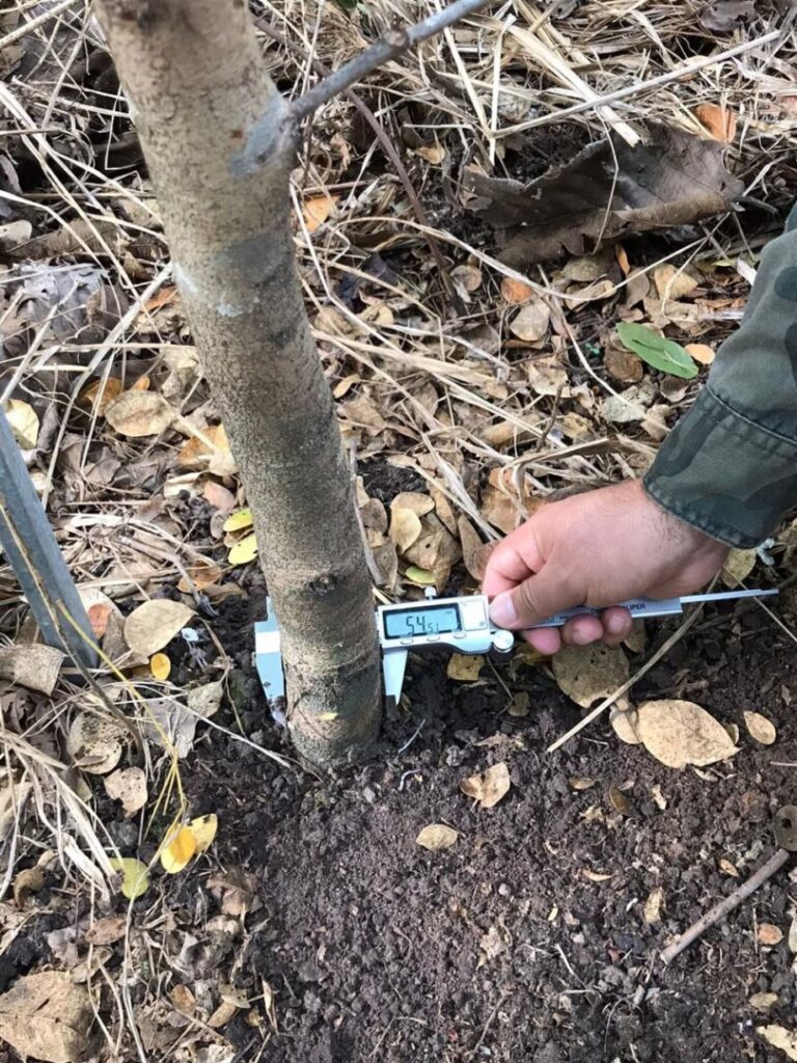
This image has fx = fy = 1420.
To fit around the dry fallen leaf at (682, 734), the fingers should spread 32 millimeters.
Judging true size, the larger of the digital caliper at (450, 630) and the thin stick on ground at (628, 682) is the digital caliper.
